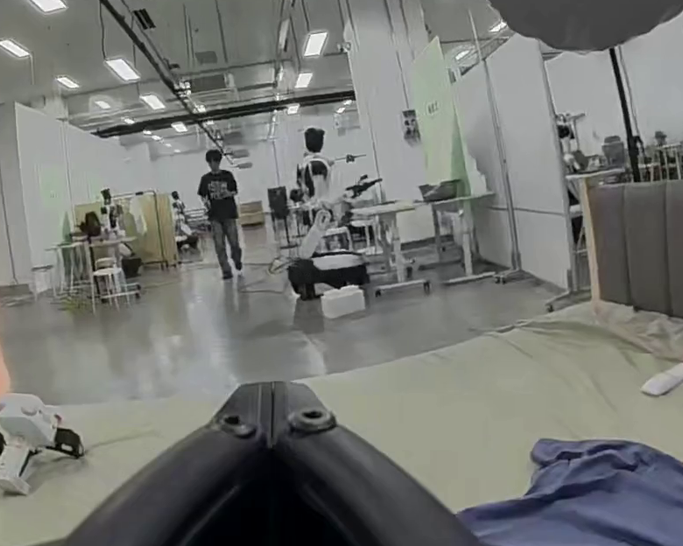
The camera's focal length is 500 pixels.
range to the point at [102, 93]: 23 ft
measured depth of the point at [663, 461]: 2 ft
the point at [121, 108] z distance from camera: 24 ft
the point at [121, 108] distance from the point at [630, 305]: 26 ft
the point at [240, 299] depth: 16 ft
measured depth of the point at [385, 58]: 20 ft
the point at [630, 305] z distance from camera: 4 ft
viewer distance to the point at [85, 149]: 23 ft
